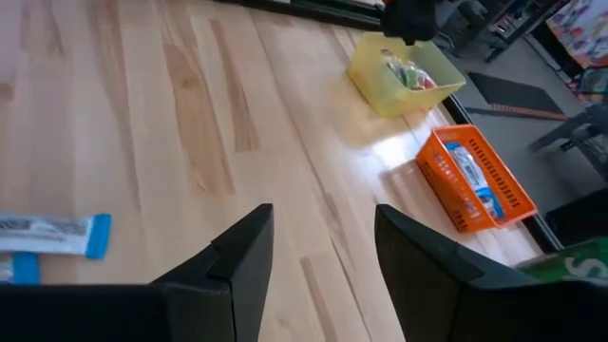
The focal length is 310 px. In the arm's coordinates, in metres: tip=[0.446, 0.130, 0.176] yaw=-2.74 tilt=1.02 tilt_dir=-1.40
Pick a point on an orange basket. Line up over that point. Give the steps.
Orange basket: at (471, 218)
Going straight down, the gripper lands at: (237, 317)
Offset right in the picture ≈ 0.279 m
Offset up in the picture ≈ 0.130 m
Picture right, in the arm's axes = (cos(yaw), sin(yaw)) = (cos(-2.74), sin(-2.74)) = (-0.920, -0.391)
Picture up, in the arm's axes = (-sin(yaw), cos(yaw)) = (0.391, -0.920)
Move = offset right × picture right + offset up × picture up = 0.279 × (-0.920, -0.391) + 0.130 × (0.391, -0.920) = (-0.206, -0.229) m
Goal = tip + move = (0.446, 0.130) + (-0.206, -0.229) = (0.240, -0.099) m
Distance to move = √((-0.206)² + (-0.229)²) = 0.308 m
Lined up already (within 0.02 m)? 0.308 ≥ 0.02, so no
